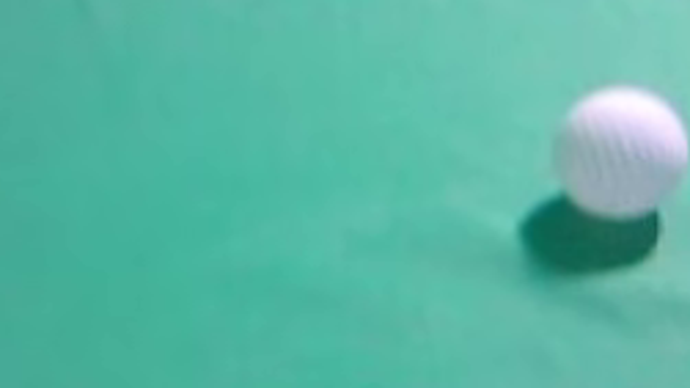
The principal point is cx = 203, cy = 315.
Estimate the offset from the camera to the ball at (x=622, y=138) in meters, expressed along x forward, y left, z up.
0.410, -0.126, 0.053
